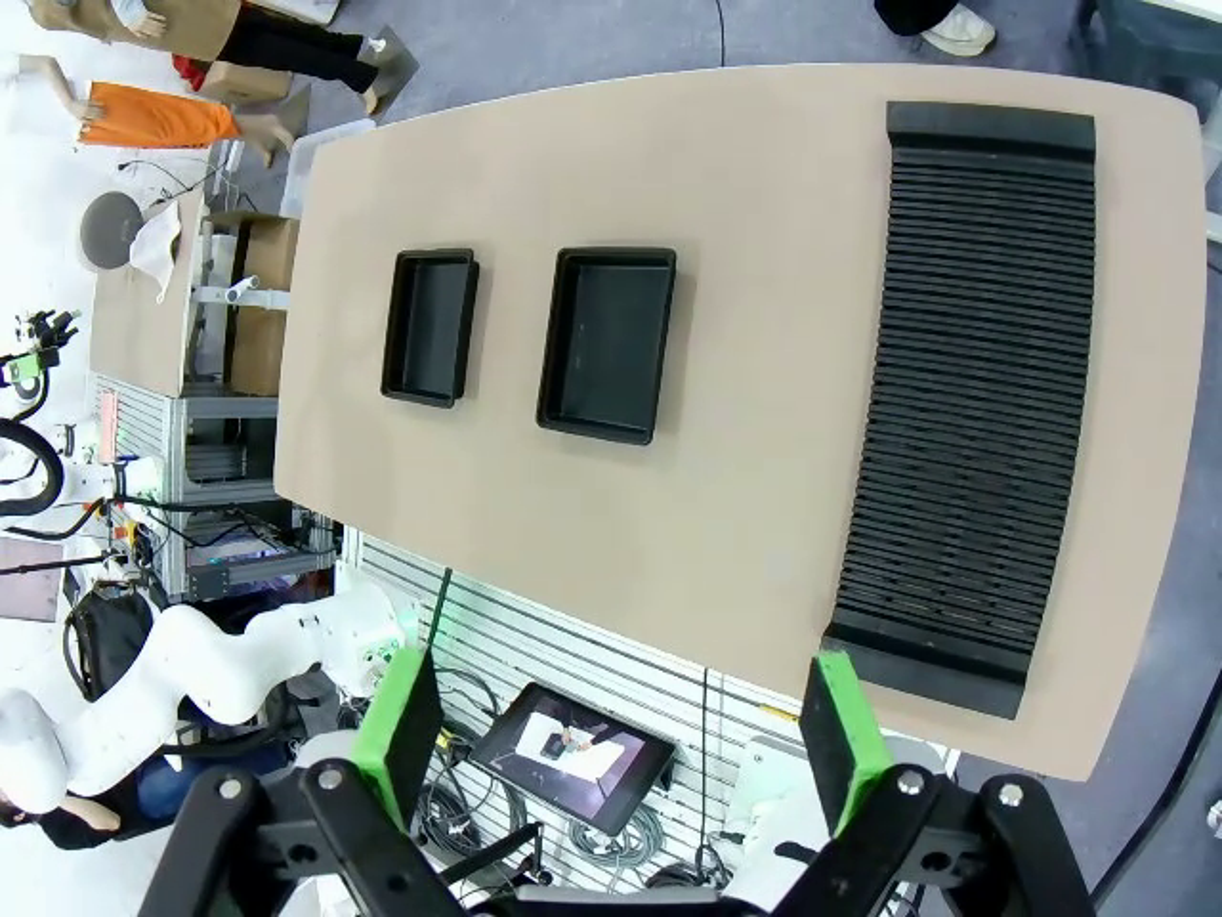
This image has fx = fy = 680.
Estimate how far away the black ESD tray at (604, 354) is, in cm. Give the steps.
Actual span ≈ 19.1 cm
Edges: (593, 437), (618, 249)
Apparent span = √((618 − 593)² + (437 − 249)²) = 190 px
Depth = focal length × actual span ÷ apparent span = 680 × 19.1 ÷ 190 = 68.4 cm
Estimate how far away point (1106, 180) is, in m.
0.42
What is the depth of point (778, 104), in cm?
57.4
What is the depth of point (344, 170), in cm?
93.7
